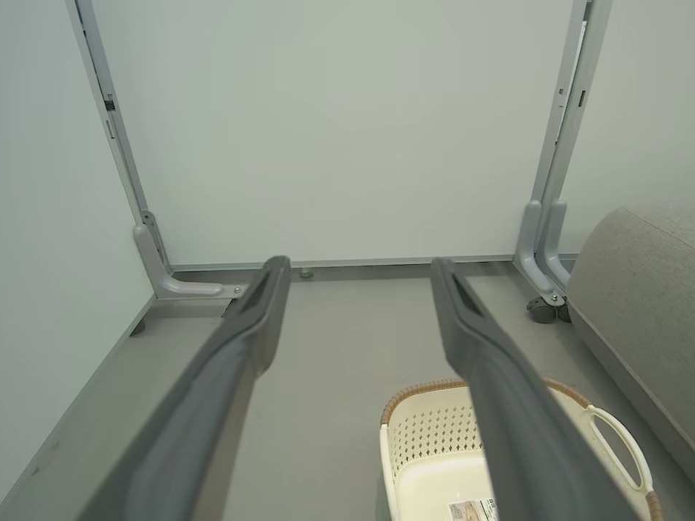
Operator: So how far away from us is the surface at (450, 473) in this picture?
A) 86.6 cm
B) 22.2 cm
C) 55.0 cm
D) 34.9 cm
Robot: C
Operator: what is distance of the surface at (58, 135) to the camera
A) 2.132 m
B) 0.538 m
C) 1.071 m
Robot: B
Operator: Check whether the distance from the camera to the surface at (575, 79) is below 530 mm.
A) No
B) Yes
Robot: A
